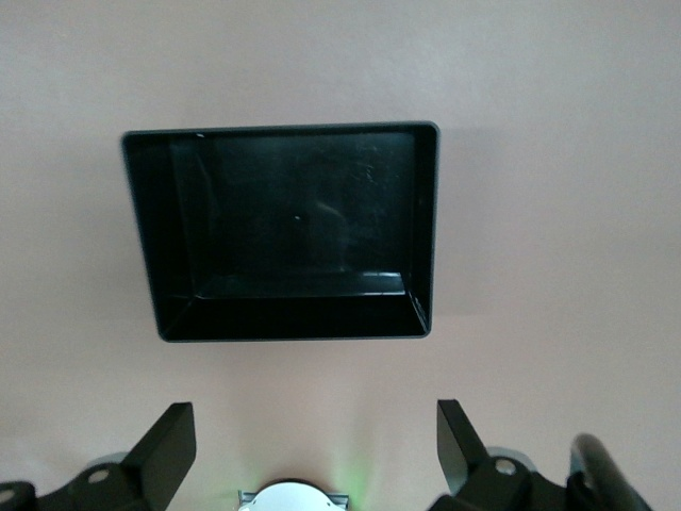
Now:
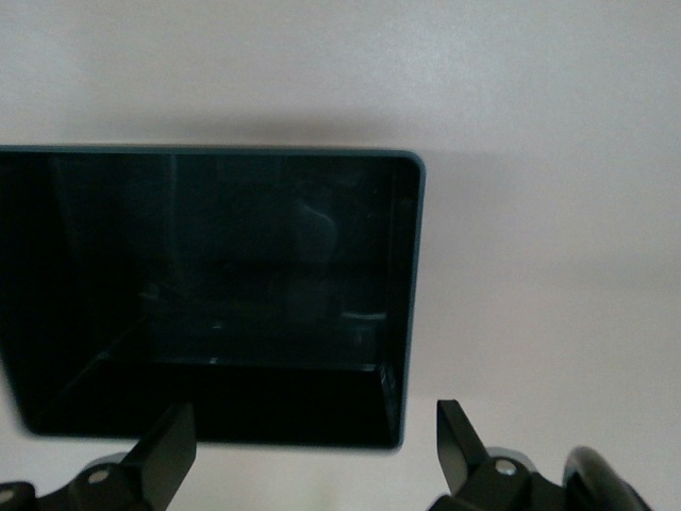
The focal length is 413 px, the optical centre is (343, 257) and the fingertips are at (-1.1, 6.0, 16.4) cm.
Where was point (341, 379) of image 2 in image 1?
[379, 300]
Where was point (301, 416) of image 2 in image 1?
[355, 321]
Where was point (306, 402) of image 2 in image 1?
[357, 314]
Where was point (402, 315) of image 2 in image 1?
[426, 244]
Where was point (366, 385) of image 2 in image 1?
[399, 303]
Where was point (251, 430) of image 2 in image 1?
[321, 331]
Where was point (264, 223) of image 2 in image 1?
[322, 185]
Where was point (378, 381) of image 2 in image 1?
[407, 300]
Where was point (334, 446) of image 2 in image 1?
[381, 336]
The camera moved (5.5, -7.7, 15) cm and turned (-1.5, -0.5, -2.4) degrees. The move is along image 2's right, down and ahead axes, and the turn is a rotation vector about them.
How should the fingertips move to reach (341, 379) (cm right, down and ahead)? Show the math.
Match in image 1: (379, 300)
Lens distortion: small
With the camera's turn undone = (379, 300) rotated by (1.5, 0.5, 2.4) degrees = (381, 291)
Parallax in y = 291 − 379 = -88 px
Pixels from centre = 291 − 257 = 34 px
Depth = (focal length × move down − pixels from centre × move ahead) ÷ parallax = (413 × (-7.7) − 34 × 15) ÷ (-88) = (-3180.1 − 510) ÷ (-88) = -3690.1 ÷ (-88) = 41.9 cm
Right of the camera = (x − centre x) × depth ÷ focal length = (341 − 343) × 41.9 ÷ 413 = -0.2 cm
Down from the camera = (y − centre y) × depth ÷ focal length = (379 − 257) × 41.9 ÷ 413 = 12.4 cm
Offset = (right, down, depth) − fingertips = (-0.2, 12.4, 41.9) − (-1.1, 6.0, 16.4) = (0.9, 6.4, 25.5) cm
Would closing now pinch that exact spot? no
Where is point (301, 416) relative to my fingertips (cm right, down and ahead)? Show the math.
Match in image 1: (355, 321)
Lens distortion: small
With the camera's turn undone = (355, 321) rotated by (1.5, 0.5, 2.4) degrees = (356, 311)
Parallax in y = 311 − 416 = -105 px
Pixels from centre = 311 − 257 = 54 px
Depth = (focal length × move down − pixels from centre × move ahead) ÷ parallax = (413 × (-7.7) − 54 × 15) ÷ (-105) = (-3180.1 − 810) ÷ (-105) = -3990.1 ÷ (-105) = 38.0 cm
Right of the camera ≈ -3.8 cm
Down from the camera ≈ 14.8 cm
Offset = (right, down, depth) − fingertips = (-3.8, 14.8, 38.0) − (-1.1, 6.0, 16.4) = (-2.7, 8.8, 21.6) cm
Would closing now pinch that exact spot? no
